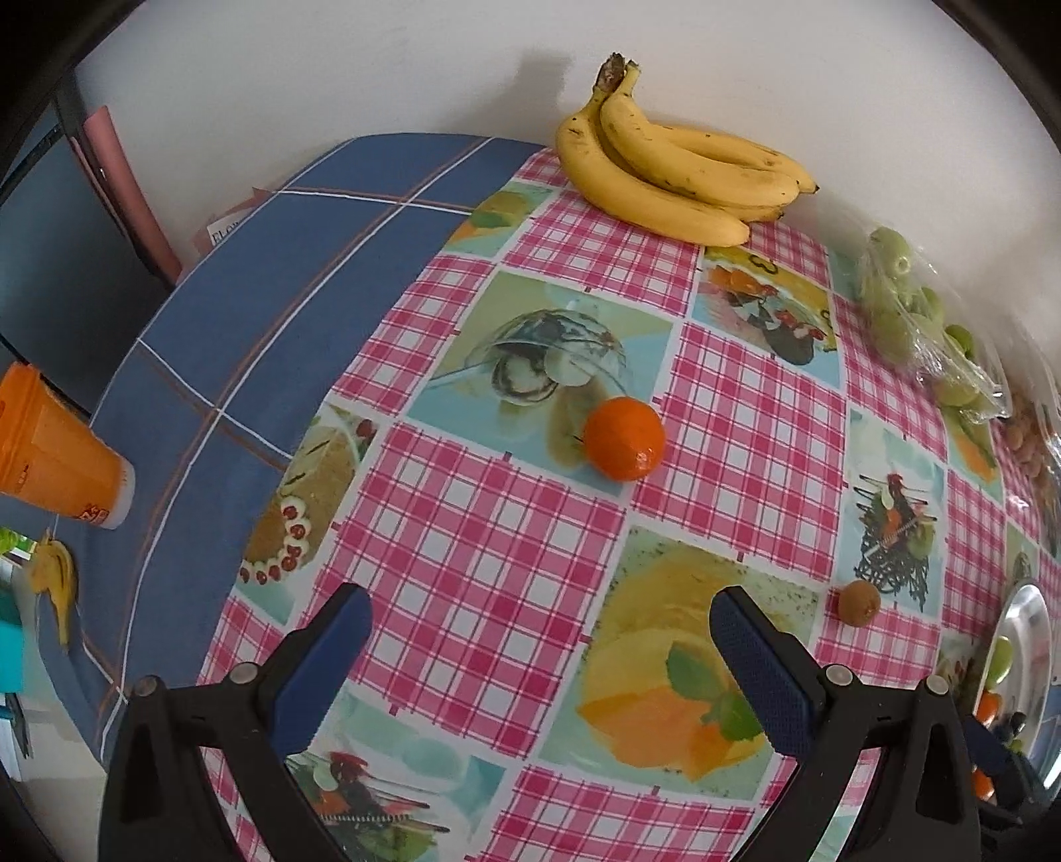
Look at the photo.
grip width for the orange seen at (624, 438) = 3.7 cm
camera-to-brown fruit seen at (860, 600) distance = 15.1 cm
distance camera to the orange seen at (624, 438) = 17.1 cm
